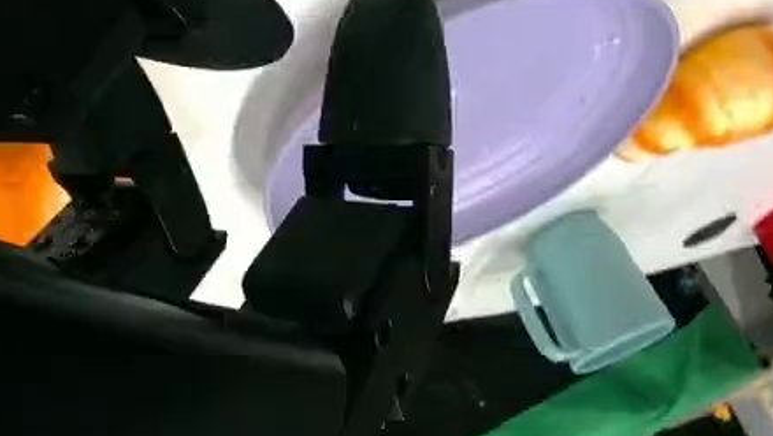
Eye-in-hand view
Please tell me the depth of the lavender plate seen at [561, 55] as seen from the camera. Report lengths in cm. Around 31.0 cm.
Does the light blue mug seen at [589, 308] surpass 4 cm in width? Yes
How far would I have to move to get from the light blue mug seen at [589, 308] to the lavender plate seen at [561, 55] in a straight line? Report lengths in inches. Around 8.1 in.
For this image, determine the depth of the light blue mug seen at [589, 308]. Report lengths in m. Roughly 0.452 m from the viewpoint.
